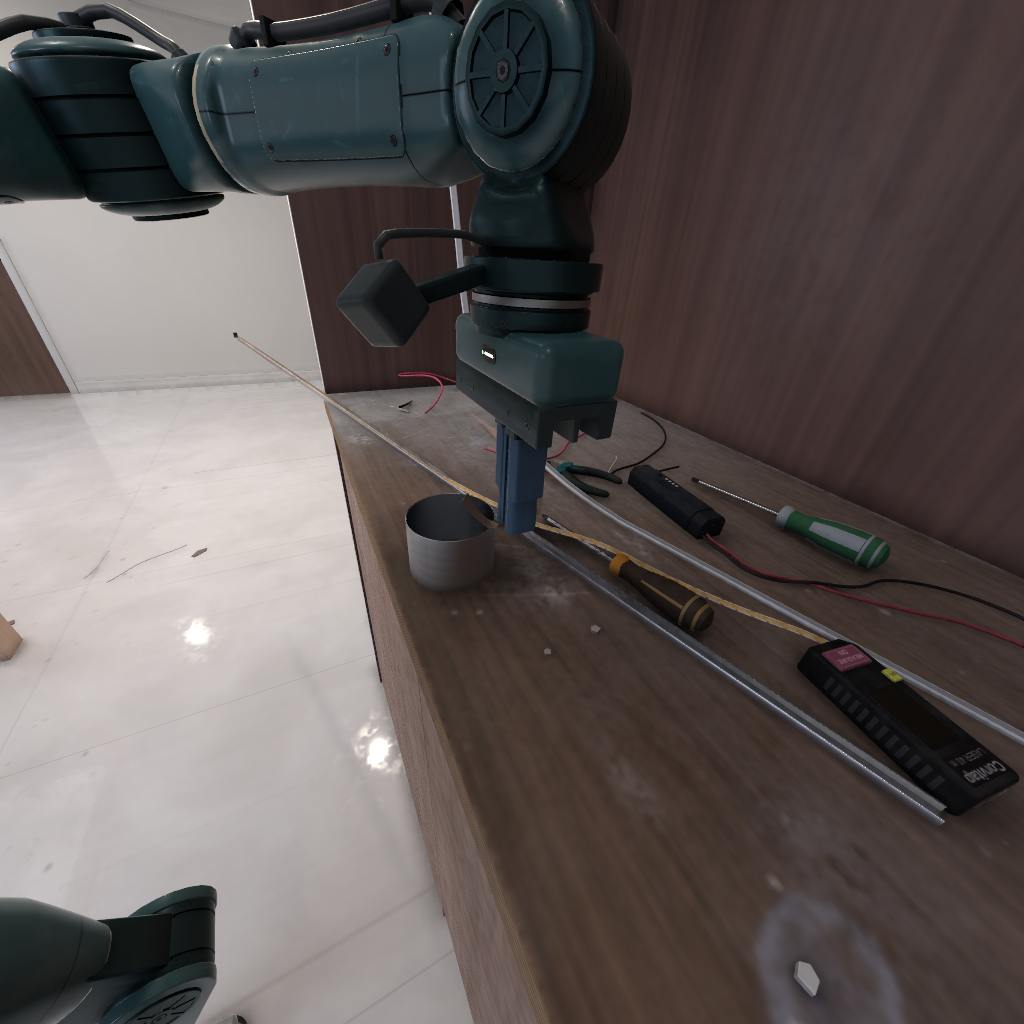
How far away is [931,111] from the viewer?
0.41m

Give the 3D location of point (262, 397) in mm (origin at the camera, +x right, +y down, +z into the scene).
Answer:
(-2287, -1050, 3669)

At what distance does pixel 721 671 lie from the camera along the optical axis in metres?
0.29

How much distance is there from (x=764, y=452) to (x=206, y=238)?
4.59 m

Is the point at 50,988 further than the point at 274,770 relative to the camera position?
No

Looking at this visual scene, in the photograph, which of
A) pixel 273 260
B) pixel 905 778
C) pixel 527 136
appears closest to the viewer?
pixel 527 136

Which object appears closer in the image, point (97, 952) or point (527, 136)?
point (527, 136)

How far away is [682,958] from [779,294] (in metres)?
0.71

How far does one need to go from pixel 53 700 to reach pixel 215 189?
1707mm

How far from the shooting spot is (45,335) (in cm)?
321.2

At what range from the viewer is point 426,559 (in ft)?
1.11

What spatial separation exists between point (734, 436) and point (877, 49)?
0.45 m

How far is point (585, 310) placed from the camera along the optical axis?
0.667 feet

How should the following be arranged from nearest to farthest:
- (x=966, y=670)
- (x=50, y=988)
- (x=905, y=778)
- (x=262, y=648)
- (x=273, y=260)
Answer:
1. (x=905, y=778)
2. (x=966, y=670)
3. (x=50, y=988)
4. (x=262, y=648)
5. (x=273, y=260)

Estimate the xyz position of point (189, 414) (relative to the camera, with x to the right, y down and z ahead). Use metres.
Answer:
(-2.589, -0.783, 3.213)

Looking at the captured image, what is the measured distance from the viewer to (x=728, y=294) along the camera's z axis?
63.8 centimetres

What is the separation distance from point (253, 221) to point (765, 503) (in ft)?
15.09

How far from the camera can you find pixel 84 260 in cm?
311.8

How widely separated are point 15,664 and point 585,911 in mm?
2008

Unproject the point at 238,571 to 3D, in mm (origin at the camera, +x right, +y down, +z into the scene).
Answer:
(-1177, 256, 1722)

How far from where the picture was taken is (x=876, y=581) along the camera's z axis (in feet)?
1.30

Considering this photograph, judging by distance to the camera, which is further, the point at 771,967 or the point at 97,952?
the point at 97,952

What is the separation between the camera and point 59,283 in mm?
3119
